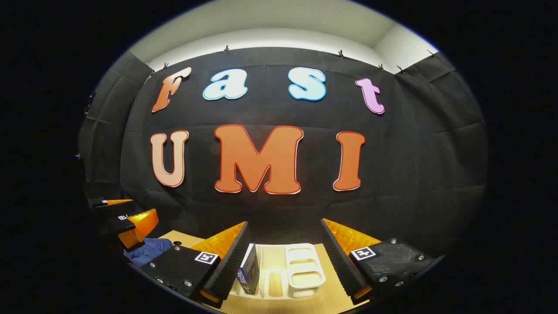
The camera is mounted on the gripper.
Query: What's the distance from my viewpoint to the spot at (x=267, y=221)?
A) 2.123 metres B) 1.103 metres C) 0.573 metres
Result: C
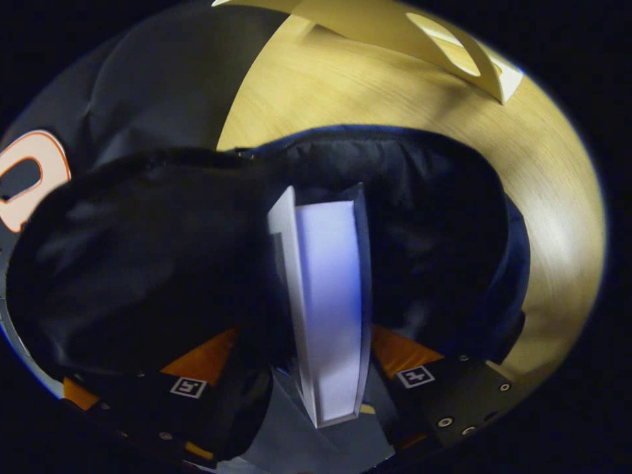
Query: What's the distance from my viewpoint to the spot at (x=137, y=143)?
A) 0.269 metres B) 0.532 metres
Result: A
